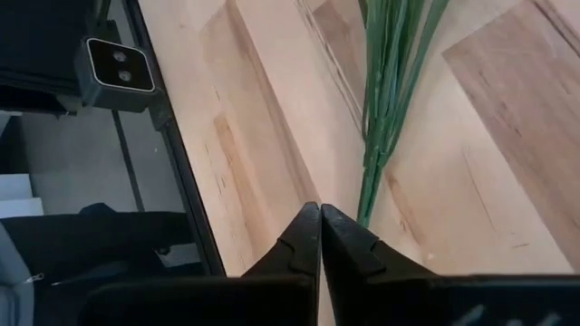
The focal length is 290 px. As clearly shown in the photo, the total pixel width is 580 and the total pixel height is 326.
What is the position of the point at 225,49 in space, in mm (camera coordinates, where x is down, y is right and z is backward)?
(-82, -51, -211)

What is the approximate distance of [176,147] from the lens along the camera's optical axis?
0.24 m

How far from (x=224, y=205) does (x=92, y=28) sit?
7.39 inches

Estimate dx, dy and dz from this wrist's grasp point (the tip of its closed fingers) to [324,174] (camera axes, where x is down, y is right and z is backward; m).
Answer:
(-0.012, 0.006, -0.058)

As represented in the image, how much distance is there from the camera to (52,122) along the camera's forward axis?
98.12 inches

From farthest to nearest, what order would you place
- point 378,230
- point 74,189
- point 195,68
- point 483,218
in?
point 74,189 > point 195,68 > point 378,230 > point 483,218

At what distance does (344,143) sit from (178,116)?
0.15 meters

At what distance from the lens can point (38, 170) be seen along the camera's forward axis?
2700 millimetres

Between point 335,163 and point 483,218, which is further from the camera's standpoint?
point 335,163

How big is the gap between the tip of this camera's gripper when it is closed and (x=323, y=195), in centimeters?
5.9

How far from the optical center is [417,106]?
14.0 centimetres

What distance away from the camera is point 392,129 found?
143mm

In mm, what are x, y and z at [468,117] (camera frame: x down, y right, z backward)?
(-20, 76, -128)

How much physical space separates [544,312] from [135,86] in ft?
0.84

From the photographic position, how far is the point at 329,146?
0.17 meters

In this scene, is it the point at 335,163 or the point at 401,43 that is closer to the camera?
the point at 401,43

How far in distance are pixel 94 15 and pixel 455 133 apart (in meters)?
0.29

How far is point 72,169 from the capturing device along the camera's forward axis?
2291mm

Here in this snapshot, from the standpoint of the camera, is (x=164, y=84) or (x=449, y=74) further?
(x=164, y=84)

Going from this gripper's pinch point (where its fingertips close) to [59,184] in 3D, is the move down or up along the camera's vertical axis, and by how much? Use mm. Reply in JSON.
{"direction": "down", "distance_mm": 159}

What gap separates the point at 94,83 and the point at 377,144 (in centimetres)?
19.9

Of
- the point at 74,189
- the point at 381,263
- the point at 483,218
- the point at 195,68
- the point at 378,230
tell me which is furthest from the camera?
the point at 74,189

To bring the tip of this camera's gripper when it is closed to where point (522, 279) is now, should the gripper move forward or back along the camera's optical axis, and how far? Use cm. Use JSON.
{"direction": "back", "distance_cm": 7.4}

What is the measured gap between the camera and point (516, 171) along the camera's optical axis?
11.9 cm

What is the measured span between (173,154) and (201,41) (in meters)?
0.09

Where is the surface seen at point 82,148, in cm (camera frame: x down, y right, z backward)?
(-11.3, -159.1, -217.4)

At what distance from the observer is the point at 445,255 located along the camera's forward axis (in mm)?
134
